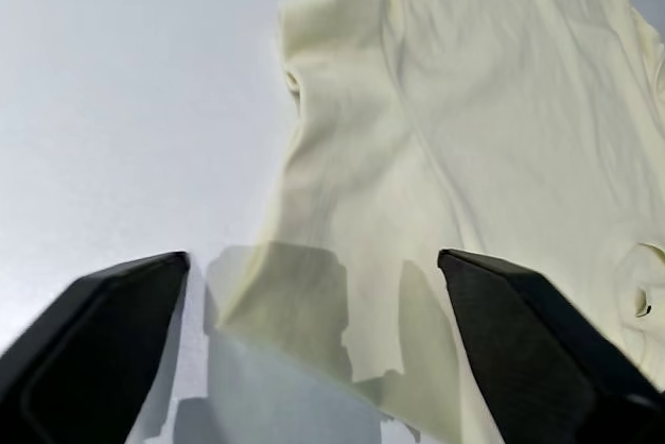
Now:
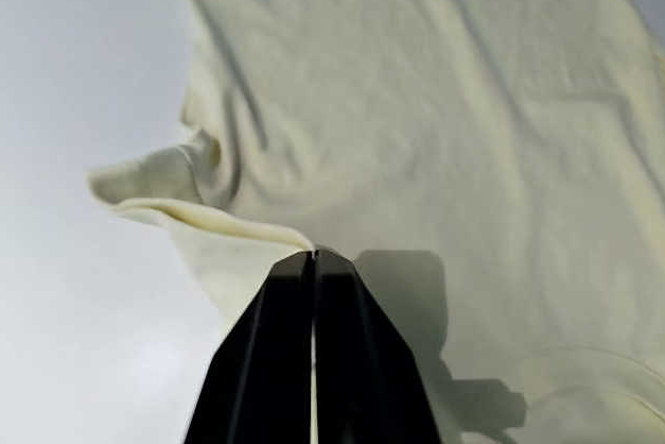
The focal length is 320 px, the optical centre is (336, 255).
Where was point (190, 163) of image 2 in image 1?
moved
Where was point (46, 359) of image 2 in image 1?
out of view
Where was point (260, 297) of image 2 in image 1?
on the gripper
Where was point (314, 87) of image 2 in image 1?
out of view
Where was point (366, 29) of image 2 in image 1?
out of view
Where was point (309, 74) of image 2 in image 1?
out of view
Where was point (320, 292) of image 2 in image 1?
on the gripper
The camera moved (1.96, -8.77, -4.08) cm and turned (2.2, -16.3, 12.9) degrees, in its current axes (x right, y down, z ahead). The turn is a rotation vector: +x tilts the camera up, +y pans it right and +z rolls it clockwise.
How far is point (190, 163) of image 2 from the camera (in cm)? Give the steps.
In image 1: it moved, so can't triangulate
Depth ≈ 16.1 cm
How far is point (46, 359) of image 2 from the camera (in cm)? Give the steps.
In image 1: out of view, so can't triangulate
Depth ≈ 15.5 cm
